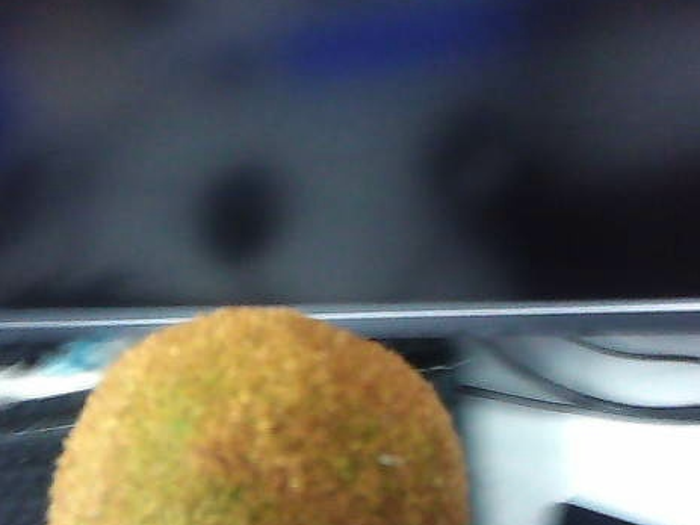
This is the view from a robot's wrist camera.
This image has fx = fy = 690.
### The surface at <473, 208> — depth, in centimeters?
25.4

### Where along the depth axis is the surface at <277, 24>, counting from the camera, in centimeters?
21.7

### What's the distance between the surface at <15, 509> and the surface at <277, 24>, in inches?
13.9

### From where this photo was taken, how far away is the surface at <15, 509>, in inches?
16.4

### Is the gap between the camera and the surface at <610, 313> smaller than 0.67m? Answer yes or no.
yes

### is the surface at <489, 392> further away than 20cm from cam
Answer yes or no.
yes

